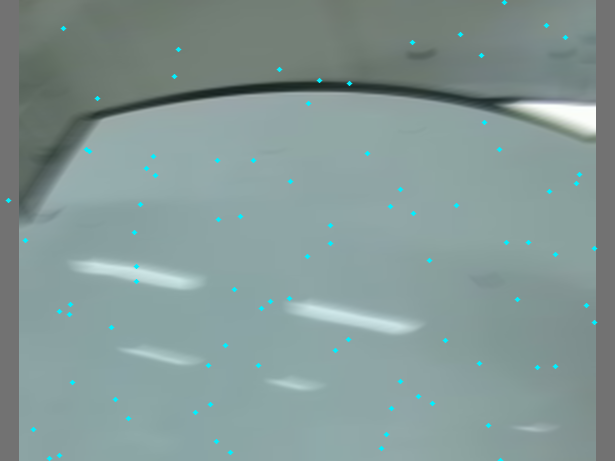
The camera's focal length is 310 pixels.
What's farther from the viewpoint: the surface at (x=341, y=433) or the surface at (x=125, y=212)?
the surface at (x=125, y=212)

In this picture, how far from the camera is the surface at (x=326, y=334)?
roughly 0.171 meters

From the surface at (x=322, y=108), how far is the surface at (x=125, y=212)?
roughly 0.224 meters

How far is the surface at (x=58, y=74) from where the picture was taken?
roughly 1.927 meters

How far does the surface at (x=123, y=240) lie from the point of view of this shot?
roughly 0.211 meters

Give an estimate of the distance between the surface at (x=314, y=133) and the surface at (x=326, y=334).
roughly 0.201 meters

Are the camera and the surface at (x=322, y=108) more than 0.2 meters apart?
yep

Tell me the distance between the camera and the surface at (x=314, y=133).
roughly 0.309 meters

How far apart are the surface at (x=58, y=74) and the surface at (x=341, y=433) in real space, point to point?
roughly 2.941 meters

